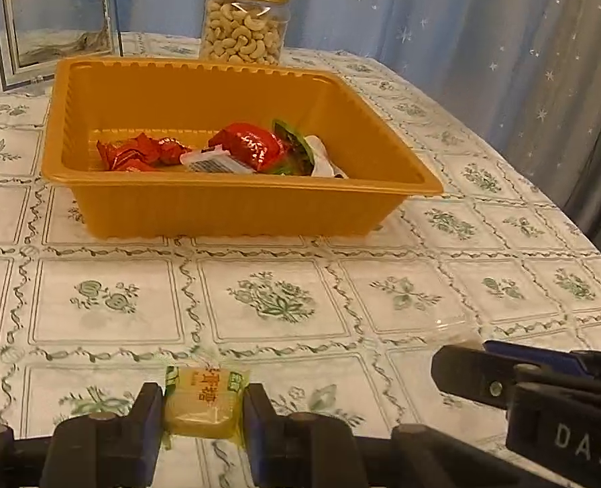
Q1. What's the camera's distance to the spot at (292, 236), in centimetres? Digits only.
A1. 37.2

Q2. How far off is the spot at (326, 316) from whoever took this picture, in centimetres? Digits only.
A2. 31.1

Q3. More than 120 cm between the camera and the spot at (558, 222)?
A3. no

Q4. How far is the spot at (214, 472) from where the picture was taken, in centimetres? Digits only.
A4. 20.7

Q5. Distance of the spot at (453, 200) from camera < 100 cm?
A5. yes

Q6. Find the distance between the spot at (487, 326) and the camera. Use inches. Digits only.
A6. 13.6

